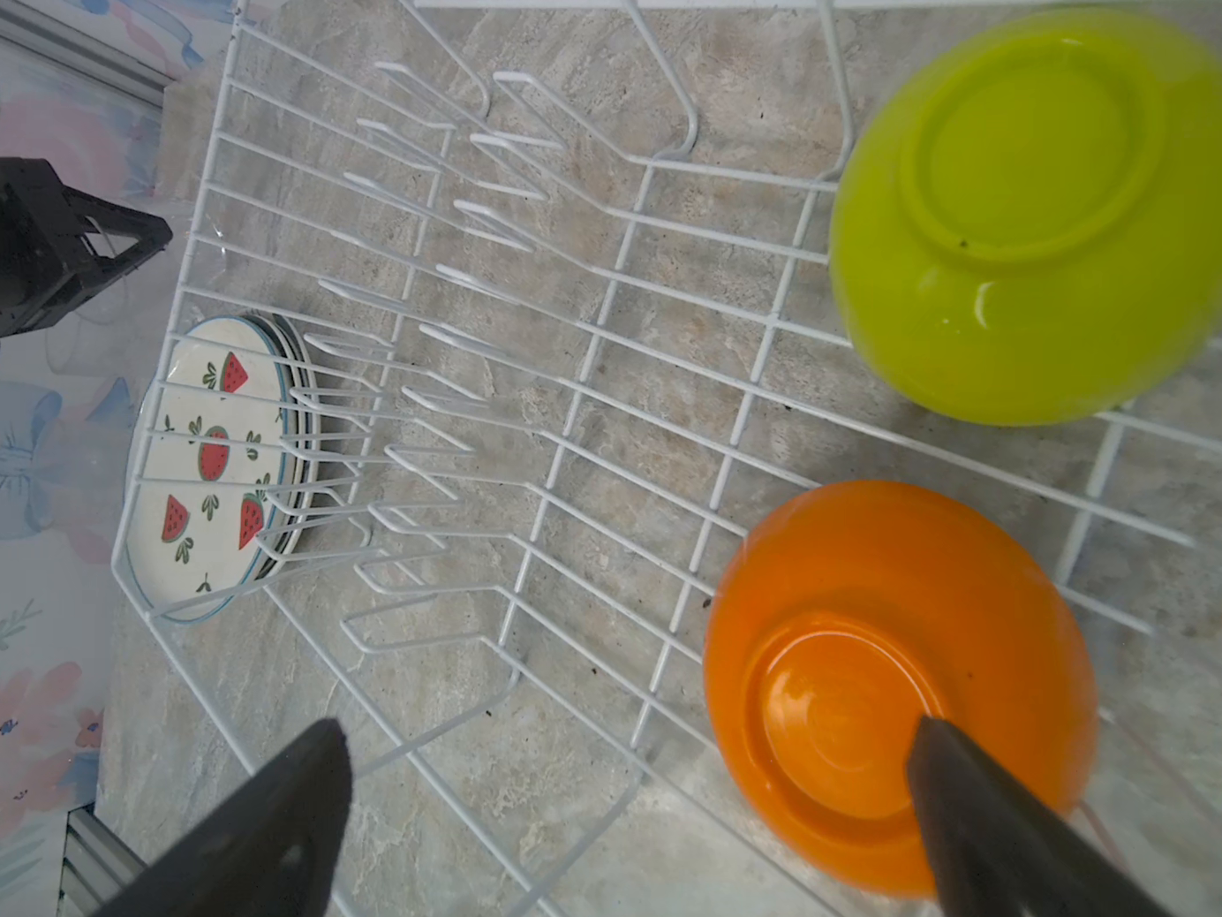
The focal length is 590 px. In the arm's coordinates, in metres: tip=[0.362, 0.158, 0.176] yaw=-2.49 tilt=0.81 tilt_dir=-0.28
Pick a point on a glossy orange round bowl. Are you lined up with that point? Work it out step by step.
Glossy orange round bowl: at (891, 681)
Where the gripper would land, going straight down: (779, 653)
Gap right in the picture ≈ 0.028 m
Gap up in the picture ≈ -0.003 m
Picture right, in the arm's axes = (cos(yaw), sin(yaw)) = (cos(-2.49), sin(-2.49)) = (-0.795, -0.606)
Picture up, in the arm's axes = (-sin(yaw), cos(yaw)) = (0.606, -0.795)
Move = gap right × picture right + gap up × picture up = 0.028 × (-0.795, -0.606) + (-0.003) × (0.606, -0.795) = (-0.024, -0.015) m
Goal = tip + move = (0.362, 0.158) + (-0.024, -0.015) = (0.338, 0.143) m
Length of the move = √((-0.024)² + (-0.015)²) = 0.028 m
Lined up (within 0.02 m)? 0.028 ≥ 0.02, so no
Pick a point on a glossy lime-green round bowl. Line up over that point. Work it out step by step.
Glossy lime-green round bowl: at (1048, 214)
Where the gripper would land, going straight down: (779, 653)
Gap right in the picture ≈ 0.069 m
Gap up in the picture ≈ 0.099 m
Picture right, in the arm's axes = (cos(yaw), sin(yaw)) = (cos(-2.49), sin(-2.49)) = (-0.795, -0.606)
Picture up, in the arm's axes = (-sin(yaw), cos(yaw)) = (0.606, -0.795)
Move = gap right × picture right + gap up × picture up = 0.069 × (-0.795, -0.606) + 0.099 × (0.606, -0.795) = (0.005, -0.121) m
Goal = tip + move = (0.362, 0.158) + (0.005, -0.121) = (0.367, 0.037) m
Length of the move = √(0.005² + (-0.121)²) = 0.121 m
Lined up before moving (within 0.02 m)? 0.121 ≥ 0.02, so no
